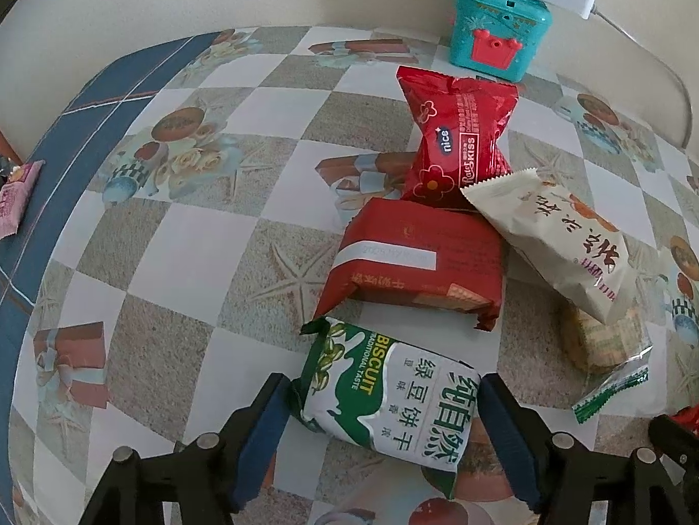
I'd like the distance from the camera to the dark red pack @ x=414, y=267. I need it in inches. 5 inches.
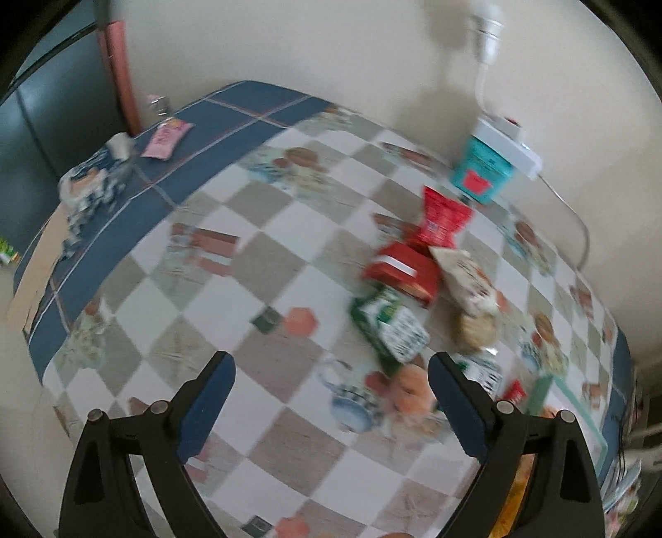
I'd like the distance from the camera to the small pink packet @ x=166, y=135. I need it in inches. 11 inches.
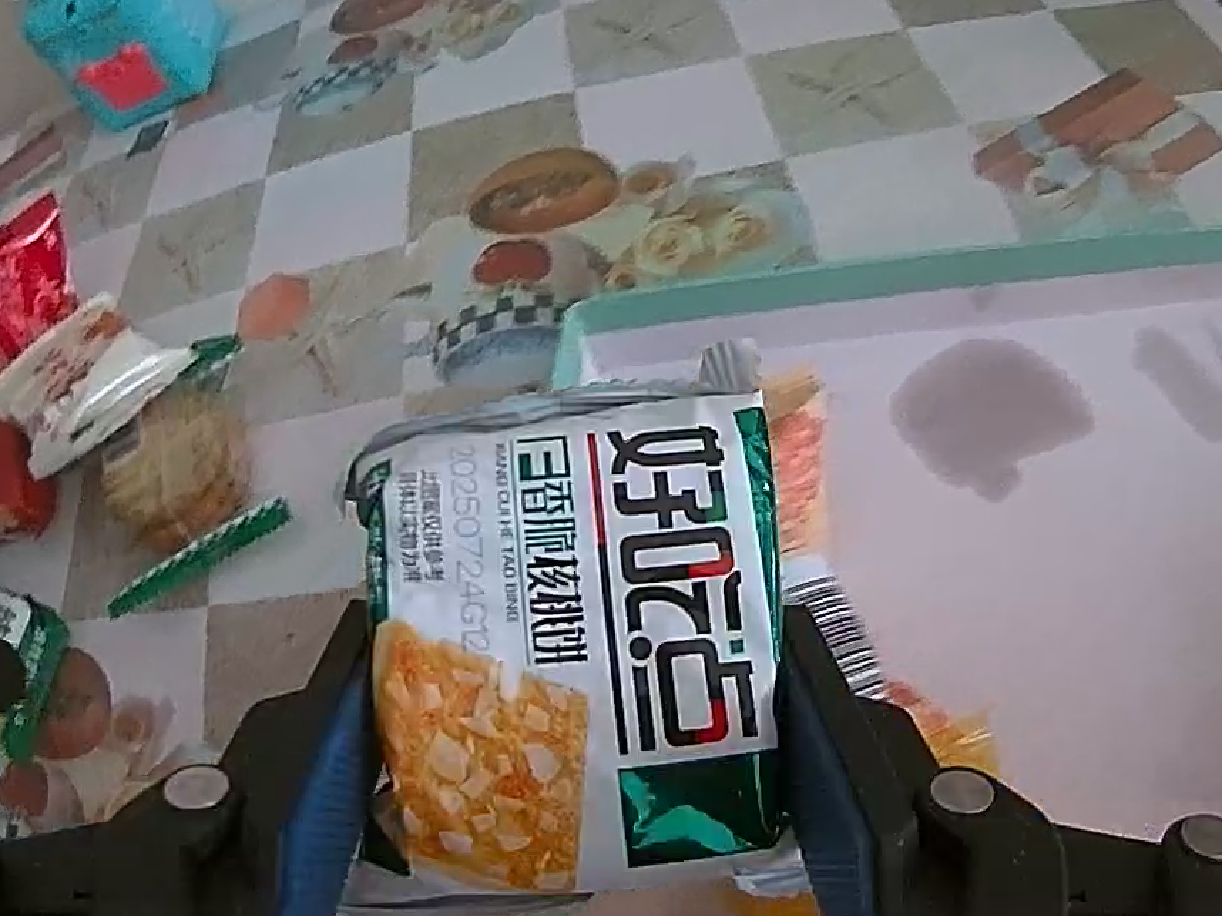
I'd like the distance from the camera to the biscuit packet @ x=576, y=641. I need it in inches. 4 inches.
